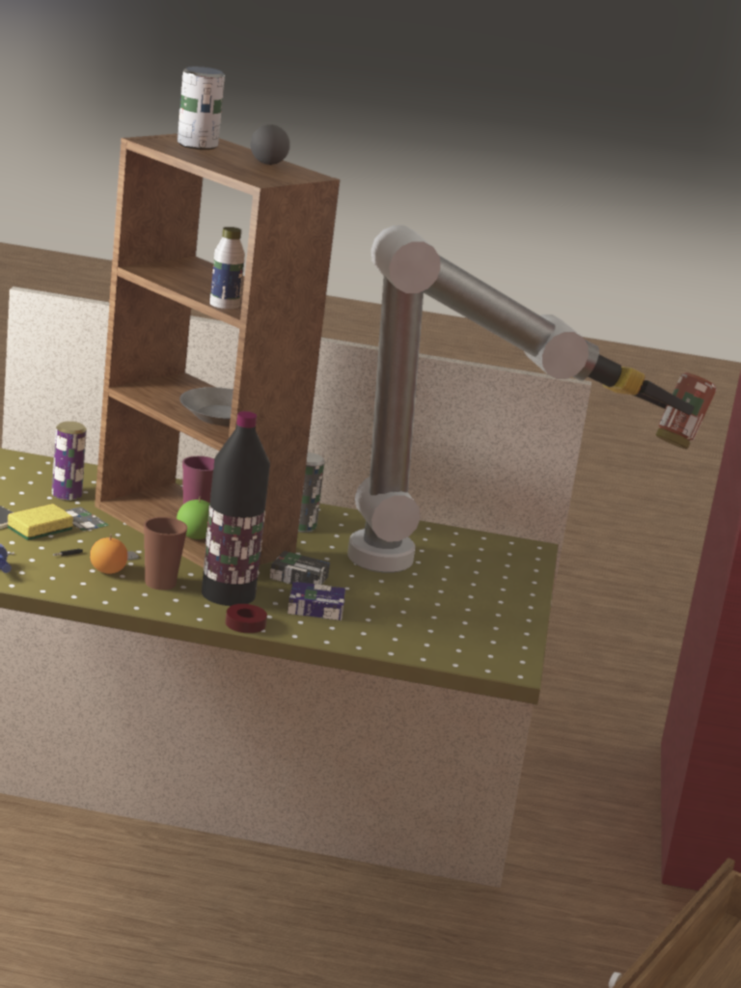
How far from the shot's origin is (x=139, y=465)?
126.97 inches

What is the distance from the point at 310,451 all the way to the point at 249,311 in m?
0.659

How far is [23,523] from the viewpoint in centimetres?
303.8

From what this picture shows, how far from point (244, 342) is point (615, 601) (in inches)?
97.59

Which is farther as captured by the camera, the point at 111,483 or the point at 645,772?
the point at 645,772

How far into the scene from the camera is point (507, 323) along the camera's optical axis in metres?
3.041

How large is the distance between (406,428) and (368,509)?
158 mm

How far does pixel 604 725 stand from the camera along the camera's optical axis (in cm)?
443.4

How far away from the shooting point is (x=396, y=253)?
113.01 inches

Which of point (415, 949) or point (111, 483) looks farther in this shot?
point (415, 949)

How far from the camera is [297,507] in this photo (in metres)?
3.081

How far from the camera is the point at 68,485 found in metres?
3.191

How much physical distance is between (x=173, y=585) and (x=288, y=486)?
0.867ft

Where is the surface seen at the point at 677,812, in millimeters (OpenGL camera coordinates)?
(634, -658, -3758)

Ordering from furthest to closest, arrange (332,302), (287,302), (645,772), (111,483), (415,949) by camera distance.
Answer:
(332,302) > (645,772) > (415,949) > (111,483) > (287,302)

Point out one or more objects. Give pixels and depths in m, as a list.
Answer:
- ball (270,144): 2.867 m
- can (68,460): 3.172 m

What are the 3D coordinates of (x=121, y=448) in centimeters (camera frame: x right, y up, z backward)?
(-43.5, 8.0, -317.7)

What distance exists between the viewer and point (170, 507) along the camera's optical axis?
3.201 m
